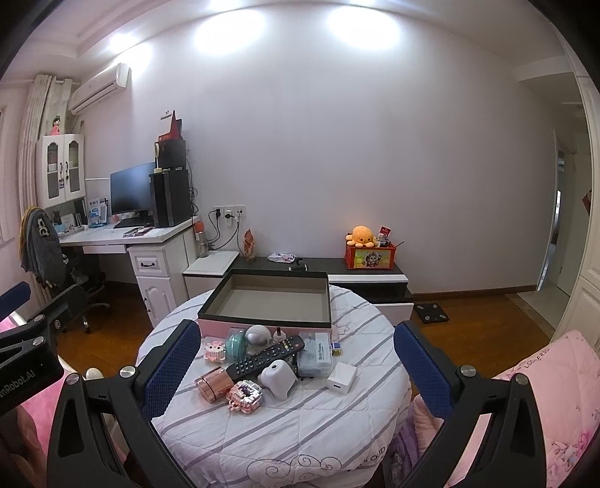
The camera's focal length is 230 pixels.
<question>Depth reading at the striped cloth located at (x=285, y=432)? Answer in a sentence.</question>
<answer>In this image, the depth of the striped cloth located at (x=285, y=432) is roughly 26.3 cm.</answer>
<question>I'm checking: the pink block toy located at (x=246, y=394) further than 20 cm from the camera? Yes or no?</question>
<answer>Yes.</answer>
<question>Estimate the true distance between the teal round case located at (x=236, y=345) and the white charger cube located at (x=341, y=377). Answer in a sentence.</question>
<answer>From the teal round case located at (x=236, y=345) to the white charger cube located at (x=341, y=377) it is 20.0 cm.</answer>
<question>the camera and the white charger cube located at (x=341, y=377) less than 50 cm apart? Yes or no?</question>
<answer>Yes.</answer>
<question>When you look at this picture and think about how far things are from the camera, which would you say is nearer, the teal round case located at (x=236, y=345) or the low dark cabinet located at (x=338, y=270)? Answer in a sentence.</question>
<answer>Between the teal round case located at (x=236, y=345) and the low dark cabinet located at (x=338, y=270), the one more in the foreground is the teal round case.</answer>
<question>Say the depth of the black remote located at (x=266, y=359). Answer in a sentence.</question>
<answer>Relative to the camera, the black remote located at (x=266, y=359) sits at a depth of 36.7 cm.</answer>
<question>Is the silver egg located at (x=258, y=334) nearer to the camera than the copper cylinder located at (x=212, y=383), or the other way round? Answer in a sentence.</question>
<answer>Depth-wise, of the copper cylinder located at (x=212, y=383) and the silver egg located at (x=258, y=334), the nearer is the copper cylinder.</answer>
